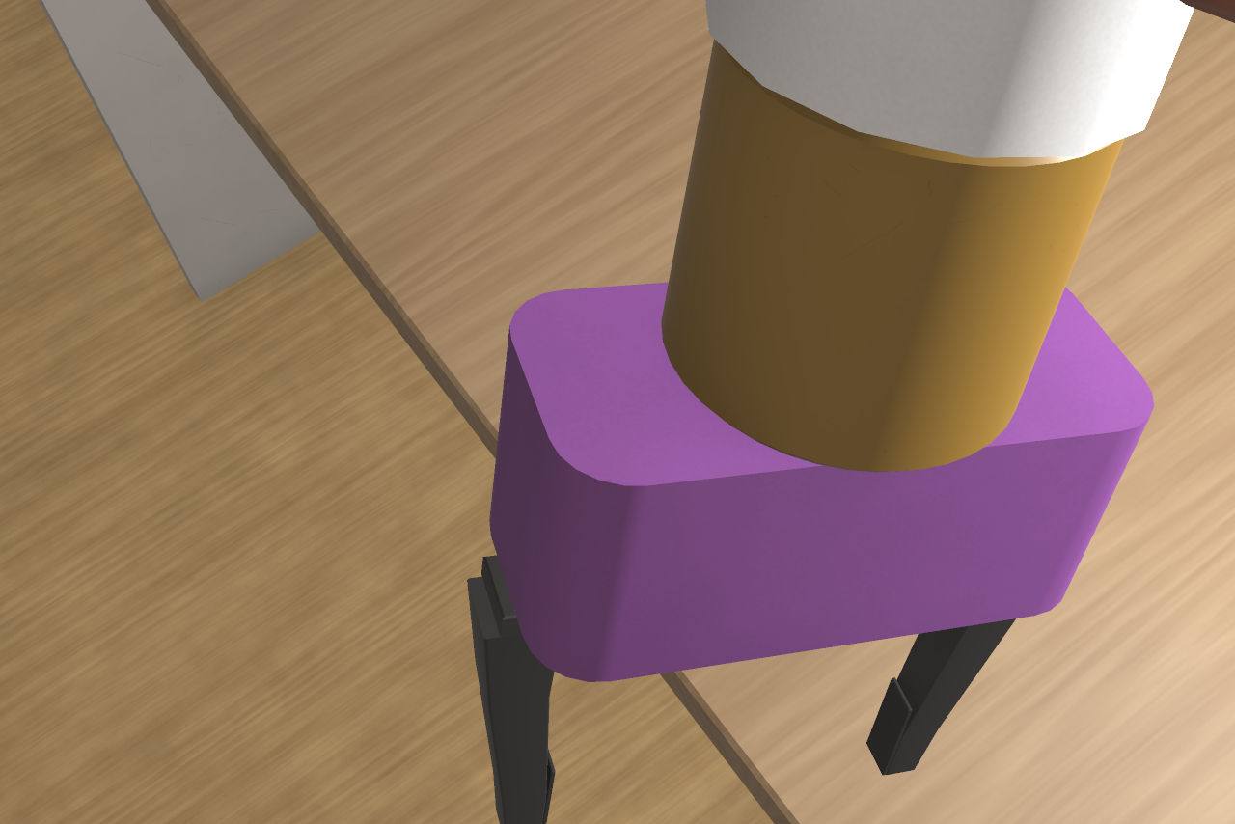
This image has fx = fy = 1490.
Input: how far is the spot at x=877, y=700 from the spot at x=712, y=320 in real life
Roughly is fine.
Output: 30 centimetres
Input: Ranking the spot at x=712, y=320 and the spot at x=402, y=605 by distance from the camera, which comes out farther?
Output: the spot at x=402, y=605
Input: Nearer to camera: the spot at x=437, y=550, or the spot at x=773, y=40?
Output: the spot at x=773, y=40
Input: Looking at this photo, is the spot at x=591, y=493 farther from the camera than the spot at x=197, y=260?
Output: no
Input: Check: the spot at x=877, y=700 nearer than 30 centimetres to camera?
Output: no
